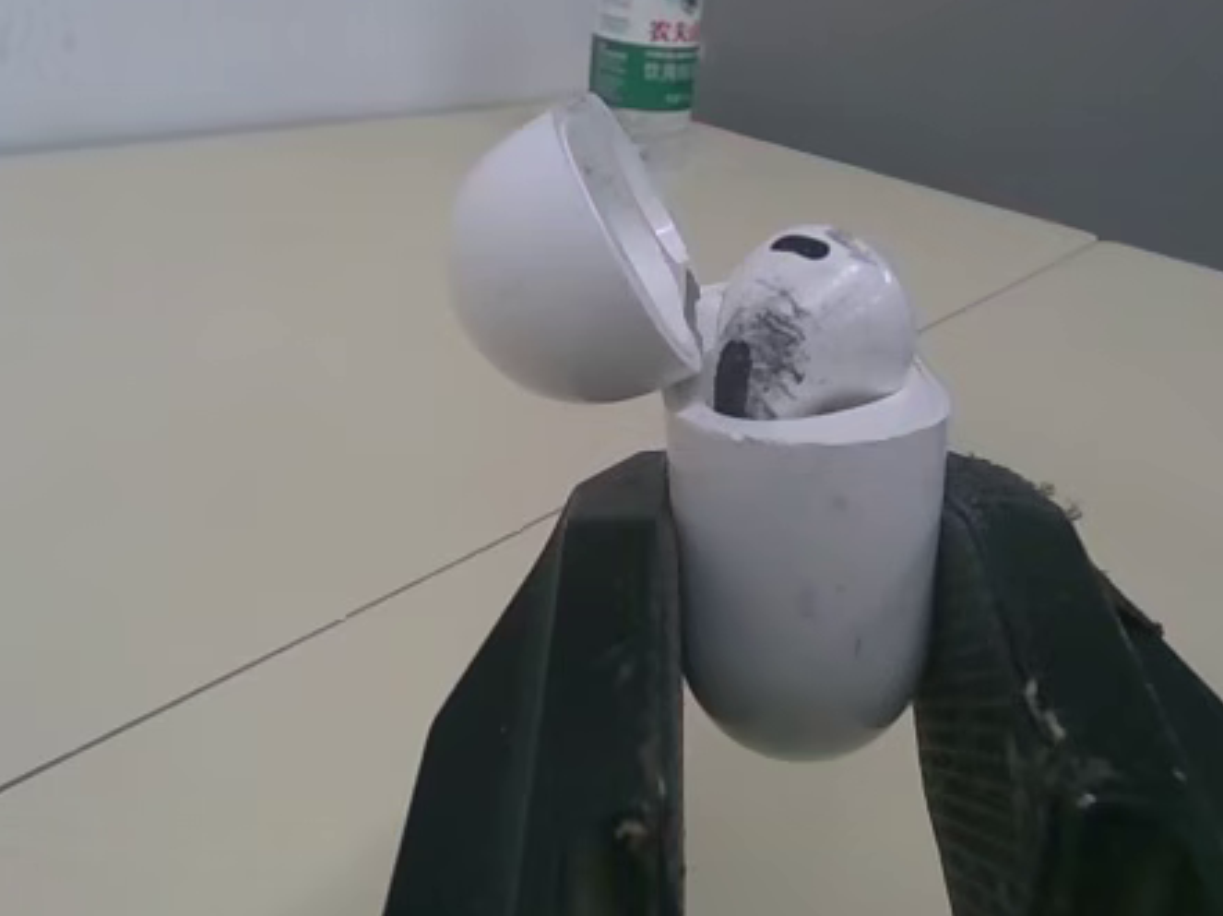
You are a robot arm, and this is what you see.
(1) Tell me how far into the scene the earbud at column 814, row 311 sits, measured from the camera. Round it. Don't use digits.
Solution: Seven centimetres
